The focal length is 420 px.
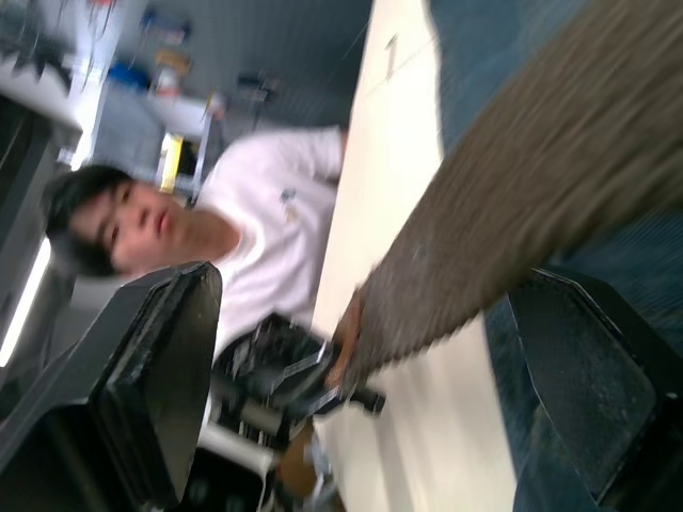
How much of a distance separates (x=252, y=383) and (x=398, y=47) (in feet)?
1.419

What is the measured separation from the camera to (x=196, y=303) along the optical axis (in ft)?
0.256

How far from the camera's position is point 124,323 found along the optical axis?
0.065m

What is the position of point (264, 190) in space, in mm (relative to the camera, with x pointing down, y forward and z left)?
(-119, 789, 134)

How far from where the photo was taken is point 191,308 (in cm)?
7.4

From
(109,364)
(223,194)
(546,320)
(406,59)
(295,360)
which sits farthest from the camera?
(223,194)

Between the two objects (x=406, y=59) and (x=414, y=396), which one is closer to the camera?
(x=414, y=396)

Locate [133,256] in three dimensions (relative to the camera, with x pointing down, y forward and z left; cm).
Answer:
(0.5, 67.5, 32.5)

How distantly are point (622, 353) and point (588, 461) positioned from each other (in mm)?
21

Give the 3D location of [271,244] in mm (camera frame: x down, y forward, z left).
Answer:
(-16, 760, 116)

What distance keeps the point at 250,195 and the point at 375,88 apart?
0.308m

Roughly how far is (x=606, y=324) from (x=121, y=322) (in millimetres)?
76

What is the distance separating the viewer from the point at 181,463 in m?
0.069

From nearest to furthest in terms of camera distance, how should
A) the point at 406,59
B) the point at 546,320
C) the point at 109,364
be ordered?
the point at 109,364 < the point at 546,320 < the point at 406,59

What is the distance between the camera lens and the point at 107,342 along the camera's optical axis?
0.061 metres

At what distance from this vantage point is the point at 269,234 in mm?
765

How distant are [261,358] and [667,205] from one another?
0.639 ft

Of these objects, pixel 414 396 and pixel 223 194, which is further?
pixel 223 194

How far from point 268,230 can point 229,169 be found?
0.491 ft

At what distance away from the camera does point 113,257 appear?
2.190 ft

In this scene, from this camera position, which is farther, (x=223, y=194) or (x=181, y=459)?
(x=223, y=194)

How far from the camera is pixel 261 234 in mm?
764

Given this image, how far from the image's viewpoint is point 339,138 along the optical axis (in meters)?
0.846
